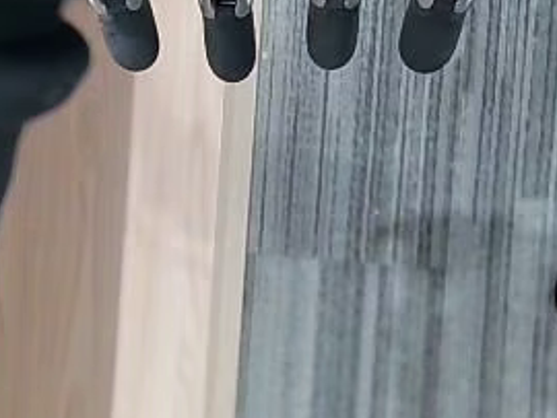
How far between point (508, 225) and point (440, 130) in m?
0.10

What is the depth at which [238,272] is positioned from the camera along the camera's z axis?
0.67 meters

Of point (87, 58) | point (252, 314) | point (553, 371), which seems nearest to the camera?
point (87, 58)

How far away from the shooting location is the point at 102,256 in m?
0.67

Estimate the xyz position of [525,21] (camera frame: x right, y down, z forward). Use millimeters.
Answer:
(211, -163, 603)

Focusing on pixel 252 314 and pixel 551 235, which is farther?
pixel 252 314

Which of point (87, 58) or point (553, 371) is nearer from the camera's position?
point (87, 58)

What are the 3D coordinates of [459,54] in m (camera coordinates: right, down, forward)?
(0.161, -0.141, 0.623)

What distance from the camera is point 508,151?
60.3 cm

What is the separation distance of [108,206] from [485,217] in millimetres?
364

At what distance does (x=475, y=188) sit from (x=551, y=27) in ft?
0.49

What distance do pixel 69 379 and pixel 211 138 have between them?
11.69 inches

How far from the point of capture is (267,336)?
677 millimetres

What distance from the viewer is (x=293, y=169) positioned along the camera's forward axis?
67.6 cm

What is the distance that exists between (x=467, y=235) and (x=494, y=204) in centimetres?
3.5

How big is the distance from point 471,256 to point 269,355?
22.0cm

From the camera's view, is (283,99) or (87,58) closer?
(87,58)

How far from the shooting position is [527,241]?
23.40 inches

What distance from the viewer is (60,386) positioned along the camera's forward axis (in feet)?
2.22

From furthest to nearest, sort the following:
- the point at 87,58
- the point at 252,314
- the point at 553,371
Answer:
the point at 252,314 > the point at 553,371 > the point at 87,58

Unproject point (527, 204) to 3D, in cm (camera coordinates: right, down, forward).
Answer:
(21.1, -0.4, 59.6)

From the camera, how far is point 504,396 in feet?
1.95

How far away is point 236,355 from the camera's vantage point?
0.68 m
